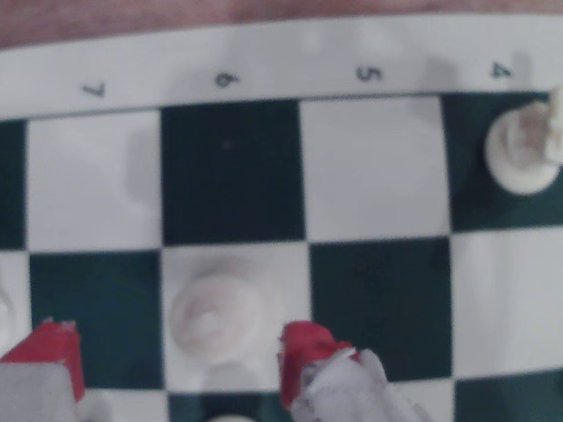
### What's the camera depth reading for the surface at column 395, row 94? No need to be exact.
About 0.19 meters.

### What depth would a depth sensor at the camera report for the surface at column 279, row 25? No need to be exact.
About 0.19 meters.

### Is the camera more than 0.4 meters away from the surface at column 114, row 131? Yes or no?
No.

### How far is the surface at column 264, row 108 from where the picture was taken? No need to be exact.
About 0.19 meters.

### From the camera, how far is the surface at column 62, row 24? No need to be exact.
About 0.19 meters.

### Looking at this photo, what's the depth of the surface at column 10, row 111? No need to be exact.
About 0.19 meters.

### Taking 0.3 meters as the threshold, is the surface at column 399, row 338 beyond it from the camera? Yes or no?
No.

